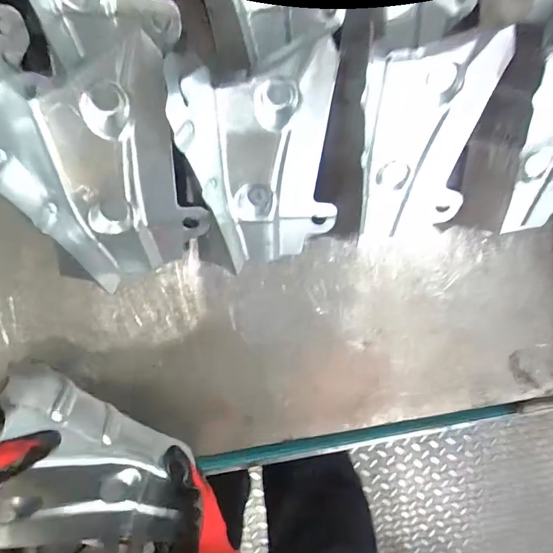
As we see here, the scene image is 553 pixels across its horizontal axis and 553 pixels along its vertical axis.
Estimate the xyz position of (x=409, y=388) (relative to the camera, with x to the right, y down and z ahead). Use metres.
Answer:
(0.171, 0.144, 0.514)

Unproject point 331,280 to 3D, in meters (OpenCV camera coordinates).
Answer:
(0.068, 0.005, 0.491)

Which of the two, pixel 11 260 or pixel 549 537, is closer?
pixel 11 260

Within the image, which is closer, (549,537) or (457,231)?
(457,231)

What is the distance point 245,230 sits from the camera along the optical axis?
401 millimetres

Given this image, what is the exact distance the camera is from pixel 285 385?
51.5 cm

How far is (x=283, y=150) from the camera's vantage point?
0.360 meters

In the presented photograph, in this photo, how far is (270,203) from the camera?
1.257 ft

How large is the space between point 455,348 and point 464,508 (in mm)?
629

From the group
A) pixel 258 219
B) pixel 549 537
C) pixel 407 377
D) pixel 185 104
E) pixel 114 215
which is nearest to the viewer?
pixel 185 104

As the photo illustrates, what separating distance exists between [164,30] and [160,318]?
29.8 centimetres

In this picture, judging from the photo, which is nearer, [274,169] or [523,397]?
[274,169]

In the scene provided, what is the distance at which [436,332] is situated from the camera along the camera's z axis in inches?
19.91

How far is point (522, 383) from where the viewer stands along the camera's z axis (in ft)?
1.725

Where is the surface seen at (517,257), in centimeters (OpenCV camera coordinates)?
(30.0, -2.4, 49.8)

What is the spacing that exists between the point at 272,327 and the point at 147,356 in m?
0.153

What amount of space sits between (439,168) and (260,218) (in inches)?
7.25

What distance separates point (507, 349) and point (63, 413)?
0.516m

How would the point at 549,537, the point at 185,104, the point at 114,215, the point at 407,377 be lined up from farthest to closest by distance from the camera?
the point at 549,537, the point at 407,377, the point at 114,215, the point at 185,104

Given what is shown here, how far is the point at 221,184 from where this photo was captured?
358 millimetres

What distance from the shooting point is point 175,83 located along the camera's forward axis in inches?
11.53

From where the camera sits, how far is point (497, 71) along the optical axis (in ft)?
1.145

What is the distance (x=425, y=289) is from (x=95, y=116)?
0.400 m
